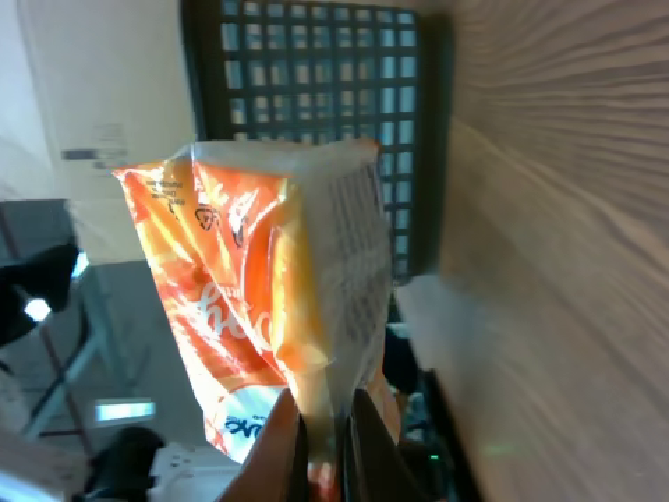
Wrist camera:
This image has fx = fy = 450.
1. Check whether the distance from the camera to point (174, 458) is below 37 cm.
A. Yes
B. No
B
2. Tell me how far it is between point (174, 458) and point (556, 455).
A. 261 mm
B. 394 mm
B
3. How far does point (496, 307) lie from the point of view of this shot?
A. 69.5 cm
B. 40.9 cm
B
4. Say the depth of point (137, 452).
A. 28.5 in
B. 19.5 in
B
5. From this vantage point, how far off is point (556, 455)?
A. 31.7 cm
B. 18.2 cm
A
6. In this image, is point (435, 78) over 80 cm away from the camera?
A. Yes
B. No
B
